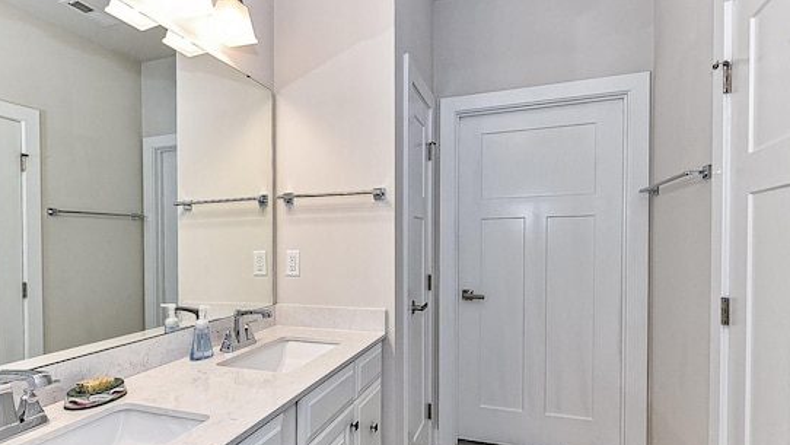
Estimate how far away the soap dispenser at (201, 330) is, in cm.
144.0
